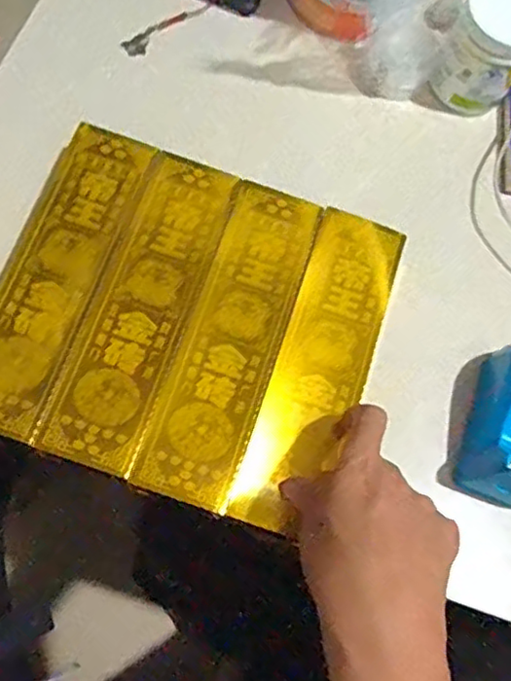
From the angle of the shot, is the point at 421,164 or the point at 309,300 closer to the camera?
the point at 309,300

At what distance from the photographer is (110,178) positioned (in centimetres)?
48.4

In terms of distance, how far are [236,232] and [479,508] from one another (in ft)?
0.915

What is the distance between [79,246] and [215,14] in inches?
11.48

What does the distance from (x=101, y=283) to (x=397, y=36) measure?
0.348 m

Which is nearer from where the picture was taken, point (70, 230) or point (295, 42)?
point (70, 230)

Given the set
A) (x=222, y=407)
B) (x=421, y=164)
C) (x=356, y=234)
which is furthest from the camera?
(x=421, y=164)

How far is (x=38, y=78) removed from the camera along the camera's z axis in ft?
1.802

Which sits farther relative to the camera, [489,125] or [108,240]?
[489,125]

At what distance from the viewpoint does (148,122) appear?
1.839 feet

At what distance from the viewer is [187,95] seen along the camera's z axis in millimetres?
575

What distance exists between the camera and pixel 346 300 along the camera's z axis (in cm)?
47.5

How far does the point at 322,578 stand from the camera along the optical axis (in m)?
0.316

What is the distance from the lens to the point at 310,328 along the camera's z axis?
1.520 ft

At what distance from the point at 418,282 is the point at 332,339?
0.120 meters

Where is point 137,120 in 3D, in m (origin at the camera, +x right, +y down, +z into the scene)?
(-0.104, -0.192, 0.559)

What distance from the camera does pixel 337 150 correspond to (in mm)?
581

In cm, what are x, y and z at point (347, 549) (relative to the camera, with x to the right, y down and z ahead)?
(4.7, 10.7, 31.3)

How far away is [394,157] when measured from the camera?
1.909 feet

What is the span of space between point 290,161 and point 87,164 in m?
0.183

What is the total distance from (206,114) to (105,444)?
0.321 m

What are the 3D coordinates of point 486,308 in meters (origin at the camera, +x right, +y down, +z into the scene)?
(0.190, -0.025, 0.530)

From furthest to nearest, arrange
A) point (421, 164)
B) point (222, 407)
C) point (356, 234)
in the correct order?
point (421, 164)
point (356, 234)
point (222, 407)
